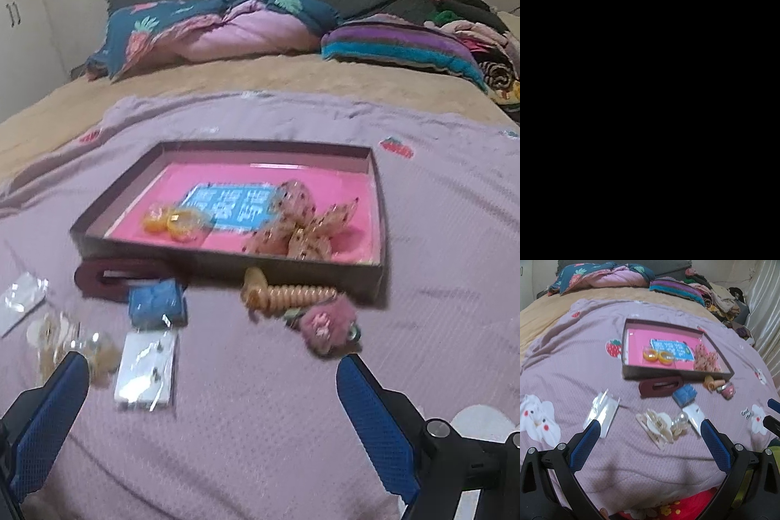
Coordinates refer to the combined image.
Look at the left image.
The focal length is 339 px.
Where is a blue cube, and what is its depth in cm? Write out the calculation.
Position in the image: (158, 305)
Edges: (128, 309), (185, 301)
Size in the image = √((185 − 128)² + (309 − 301)²) = 58 px
True size ≈ 4.7 cm
Distance from the camera = focal length × true size ÷ size in the image = 339 × 4.7 ÷ 58 = 27.5 cm
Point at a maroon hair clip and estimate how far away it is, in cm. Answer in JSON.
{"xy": [117, 277], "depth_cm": 30.5}
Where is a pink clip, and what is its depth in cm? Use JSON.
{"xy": [326, 330], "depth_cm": 21.8}
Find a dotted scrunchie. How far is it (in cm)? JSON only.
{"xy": [298, 225], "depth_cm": 30.8}
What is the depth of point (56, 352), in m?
0.24
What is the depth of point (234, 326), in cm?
26.1
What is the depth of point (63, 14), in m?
2.03
